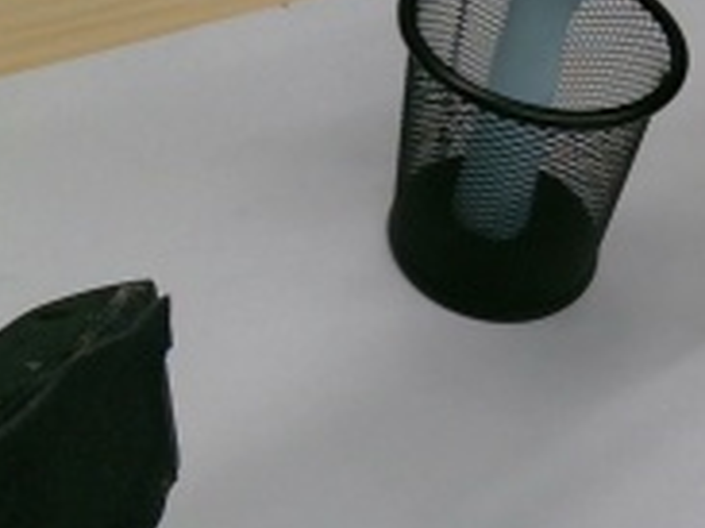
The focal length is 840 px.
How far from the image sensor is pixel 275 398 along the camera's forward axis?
28.2cm

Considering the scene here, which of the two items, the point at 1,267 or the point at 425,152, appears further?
the point at 1,267

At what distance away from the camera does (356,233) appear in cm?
33.0

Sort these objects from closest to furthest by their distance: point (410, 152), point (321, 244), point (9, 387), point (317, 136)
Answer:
1. point (9, 387)
2. point (410, 152)
3. point (321, 244)
4. point (317, 136)

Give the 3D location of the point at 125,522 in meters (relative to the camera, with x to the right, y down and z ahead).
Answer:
(-0.021, 0.025, 0.084)

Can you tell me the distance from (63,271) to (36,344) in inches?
9.63

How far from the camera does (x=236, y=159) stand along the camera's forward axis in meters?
0.352

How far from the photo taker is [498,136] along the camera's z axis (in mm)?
242

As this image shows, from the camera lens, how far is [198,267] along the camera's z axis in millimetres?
316

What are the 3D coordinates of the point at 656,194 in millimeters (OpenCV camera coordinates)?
(132, -31, 350)

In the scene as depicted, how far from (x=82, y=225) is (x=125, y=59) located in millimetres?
95

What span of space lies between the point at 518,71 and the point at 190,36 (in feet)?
0.606

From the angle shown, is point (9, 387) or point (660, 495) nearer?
point (9, 387)

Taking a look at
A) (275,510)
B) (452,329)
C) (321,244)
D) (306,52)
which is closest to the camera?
(275,510)

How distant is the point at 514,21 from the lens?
25.7 cm

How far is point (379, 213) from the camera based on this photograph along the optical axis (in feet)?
1.103

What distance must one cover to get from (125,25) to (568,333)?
26.6cm

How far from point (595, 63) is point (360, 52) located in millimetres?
137

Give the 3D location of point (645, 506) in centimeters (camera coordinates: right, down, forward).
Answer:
(9.5, 7.9, 25.8)

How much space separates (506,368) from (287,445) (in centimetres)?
8.0

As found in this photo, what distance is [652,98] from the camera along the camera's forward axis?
0.770 feet

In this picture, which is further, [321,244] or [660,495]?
[321,244]

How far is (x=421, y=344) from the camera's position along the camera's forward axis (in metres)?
0.297
